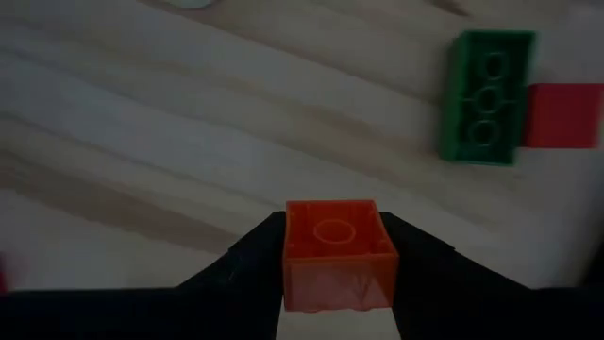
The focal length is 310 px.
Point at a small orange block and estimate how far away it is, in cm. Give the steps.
Position in the image: (331, 251)
Opposite edges: (283, 256), (397, 256)
Apparent size = 397 - 283 = 114 px
Actual size ≈ 3.1 cm
Depth = focal length · actual size / apparent size = 310 · 3.1 / 114 = 8.4 cm
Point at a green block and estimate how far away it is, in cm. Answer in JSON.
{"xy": [484, 95], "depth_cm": 15.1}
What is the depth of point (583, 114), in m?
0.141
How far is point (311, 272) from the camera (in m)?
0.081
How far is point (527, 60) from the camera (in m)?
0.145
